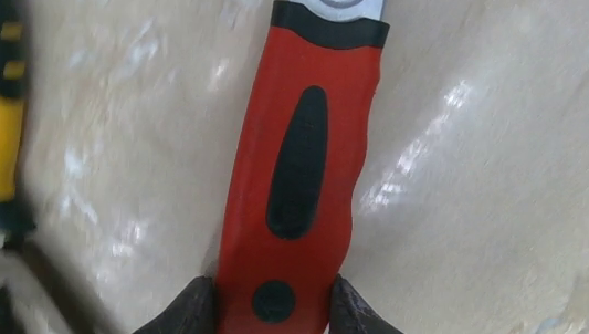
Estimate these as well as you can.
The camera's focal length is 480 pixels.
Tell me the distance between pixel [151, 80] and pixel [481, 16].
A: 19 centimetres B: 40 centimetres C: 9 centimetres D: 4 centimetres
C
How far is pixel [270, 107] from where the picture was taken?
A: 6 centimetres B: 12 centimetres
B
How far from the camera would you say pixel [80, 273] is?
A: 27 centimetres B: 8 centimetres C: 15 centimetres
C
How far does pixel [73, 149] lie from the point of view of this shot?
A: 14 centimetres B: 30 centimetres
A
